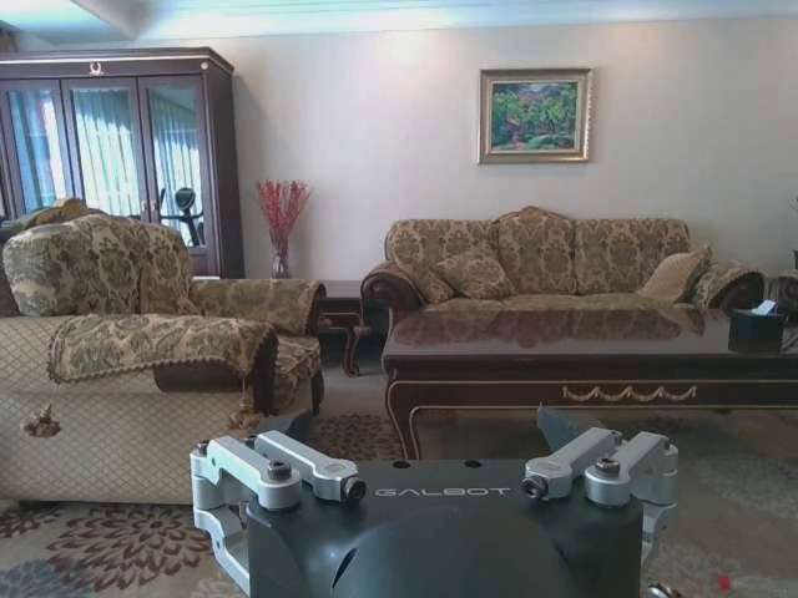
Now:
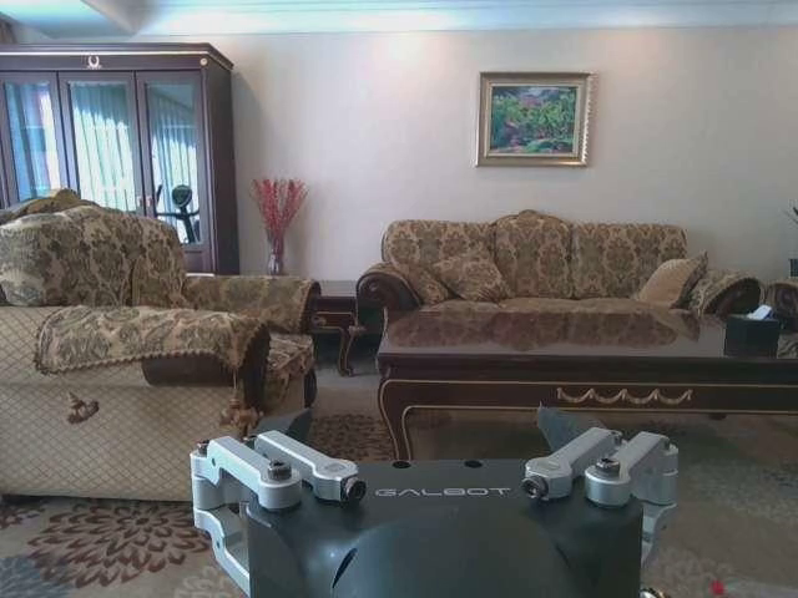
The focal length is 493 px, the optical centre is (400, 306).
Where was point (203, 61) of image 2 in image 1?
[204, 65]
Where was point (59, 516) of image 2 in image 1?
[75, 521]
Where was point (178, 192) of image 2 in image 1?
[182, 195]
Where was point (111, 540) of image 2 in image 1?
[127, 543]
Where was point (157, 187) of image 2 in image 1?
[161, 191]
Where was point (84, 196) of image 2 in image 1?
[89, 202]
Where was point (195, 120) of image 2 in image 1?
[196, 123]
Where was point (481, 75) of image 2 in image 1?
[482, 72]
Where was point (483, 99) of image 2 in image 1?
[483, 96]
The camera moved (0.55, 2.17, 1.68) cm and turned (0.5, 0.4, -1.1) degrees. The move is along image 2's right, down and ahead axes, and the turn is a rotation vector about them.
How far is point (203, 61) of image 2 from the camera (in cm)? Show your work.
In image 1: (204, 65)
Lens distortion: small
With the camera's turn undone = (204, 65) rotated by (-0.5, -0.4, 1.1) degrees = (205, 66)
Parallax in y = 66 - 61 = 5 px, too small to triangulate
Estimated depth ≈ 310.1 cm
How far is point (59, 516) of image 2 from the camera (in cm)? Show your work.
In image 1: (75, 521)
Lens distortion: small
With the camera's turn undone = (75, 521) rotated by (-0.5, -0.4, 1.1) degrees = (65, 521)
Parallax in x = 65 - 59 = 6 px, too small to triangulate
Estimated depth ≈ 154.9 cm
